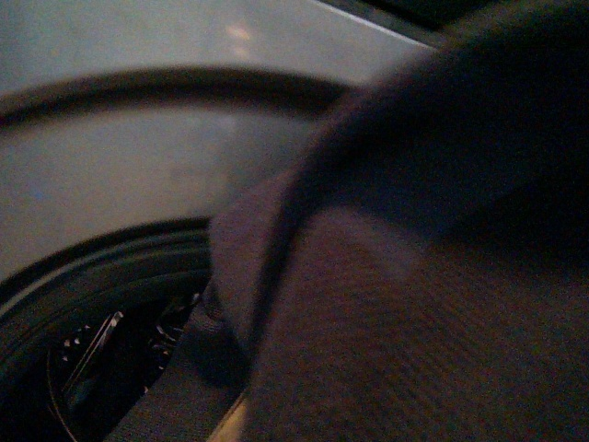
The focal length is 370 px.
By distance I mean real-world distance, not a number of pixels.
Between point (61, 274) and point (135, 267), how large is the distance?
0.136ft

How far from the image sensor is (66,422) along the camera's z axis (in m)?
0.06

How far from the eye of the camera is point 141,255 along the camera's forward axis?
22.7 centimetres

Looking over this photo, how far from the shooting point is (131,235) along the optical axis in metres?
0.22

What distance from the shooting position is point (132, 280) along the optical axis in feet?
0.76

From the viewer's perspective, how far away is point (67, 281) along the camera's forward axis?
21.9 centimetres

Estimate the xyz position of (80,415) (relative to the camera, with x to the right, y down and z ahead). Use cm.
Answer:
(-3.7, 3.3, 6.4)

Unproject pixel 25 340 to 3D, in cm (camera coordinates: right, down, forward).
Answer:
(-16.4, 7.0, 22.2)

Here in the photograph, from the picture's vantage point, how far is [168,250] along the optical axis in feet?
0.76

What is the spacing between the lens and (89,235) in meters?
0.21

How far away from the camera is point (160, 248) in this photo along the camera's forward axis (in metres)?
0.23

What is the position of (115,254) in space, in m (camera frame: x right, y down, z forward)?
(-0.109, 0.017, 0.223)

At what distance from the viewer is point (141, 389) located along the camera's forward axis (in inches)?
3.38

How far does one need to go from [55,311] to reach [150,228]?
3.09 inches
